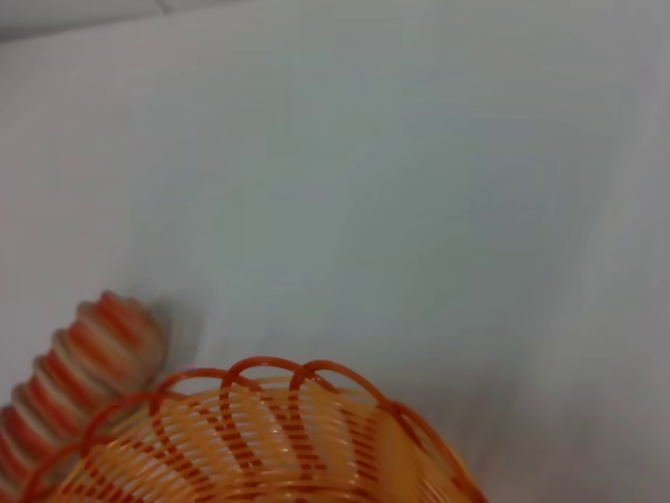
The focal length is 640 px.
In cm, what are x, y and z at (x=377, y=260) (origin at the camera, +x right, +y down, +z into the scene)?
(2.2, 0.5, 32.7)

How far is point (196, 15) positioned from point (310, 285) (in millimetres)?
323

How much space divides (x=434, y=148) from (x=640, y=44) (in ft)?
0.35

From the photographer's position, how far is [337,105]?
40.2 centimetres

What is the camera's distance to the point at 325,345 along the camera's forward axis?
0.32 meters

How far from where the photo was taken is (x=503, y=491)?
0.24 metres

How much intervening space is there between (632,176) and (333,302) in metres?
0.15

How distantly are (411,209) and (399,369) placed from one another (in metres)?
0.09

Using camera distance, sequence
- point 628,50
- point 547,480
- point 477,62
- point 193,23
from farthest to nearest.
point 193,23 → point 477,62 → point 628,50 → point 547,480

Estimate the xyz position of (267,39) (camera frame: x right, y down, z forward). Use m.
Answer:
(-0.050, -0.157, 0.479)

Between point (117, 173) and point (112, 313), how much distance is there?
7.07 inches

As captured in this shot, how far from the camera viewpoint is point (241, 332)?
35.2cm

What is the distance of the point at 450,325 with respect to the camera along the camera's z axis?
288 mm

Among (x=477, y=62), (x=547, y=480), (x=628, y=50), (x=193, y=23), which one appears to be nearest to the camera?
(x=547, y=480)

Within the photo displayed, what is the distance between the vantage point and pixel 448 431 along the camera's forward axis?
26.6 cm

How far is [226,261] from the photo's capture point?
0.39 meters

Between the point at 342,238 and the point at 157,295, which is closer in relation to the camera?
the point at 342,238

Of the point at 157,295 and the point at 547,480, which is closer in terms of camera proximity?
the point at 547,480

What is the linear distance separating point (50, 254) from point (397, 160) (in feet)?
0.96

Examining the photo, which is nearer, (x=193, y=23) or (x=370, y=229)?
(x=370, y=229)

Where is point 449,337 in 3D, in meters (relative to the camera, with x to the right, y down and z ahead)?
(0.051, 0.038, 0.285)

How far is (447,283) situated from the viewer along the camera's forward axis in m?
0.30

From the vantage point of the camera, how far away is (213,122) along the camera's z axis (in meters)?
0.46
